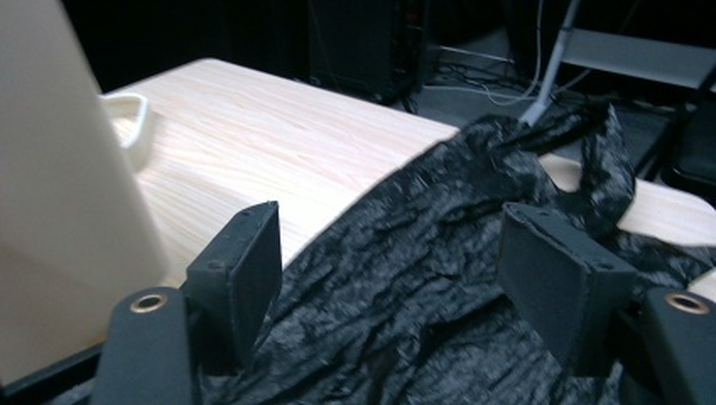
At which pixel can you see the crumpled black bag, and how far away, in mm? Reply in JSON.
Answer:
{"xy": [439, 279], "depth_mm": 287}

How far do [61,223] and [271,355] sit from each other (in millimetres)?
144

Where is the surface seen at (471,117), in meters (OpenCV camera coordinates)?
(0.566, -0.418, 1.806)

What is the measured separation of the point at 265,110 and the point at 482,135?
1.017 feet

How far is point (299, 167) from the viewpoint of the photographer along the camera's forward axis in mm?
428

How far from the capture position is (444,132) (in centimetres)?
49.2

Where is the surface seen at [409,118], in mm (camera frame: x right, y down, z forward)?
(74, -117, 519)

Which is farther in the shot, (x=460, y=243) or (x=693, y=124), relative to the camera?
(x=693, y=124)

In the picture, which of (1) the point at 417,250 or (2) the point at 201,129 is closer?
(1) the point at 417,250

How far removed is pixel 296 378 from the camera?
23.0 centimetres

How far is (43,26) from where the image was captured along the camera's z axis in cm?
13.0

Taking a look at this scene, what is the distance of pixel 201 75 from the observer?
64.7cm

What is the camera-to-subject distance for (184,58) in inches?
59.12

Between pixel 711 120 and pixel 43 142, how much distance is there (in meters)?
1.245

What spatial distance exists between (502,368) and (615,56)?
186.4 centimetres

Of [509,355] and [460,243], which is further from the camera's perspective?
[460,243]

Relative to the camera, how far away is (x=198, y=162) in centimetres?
43.7

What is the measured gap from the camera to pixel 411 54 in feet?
6.511
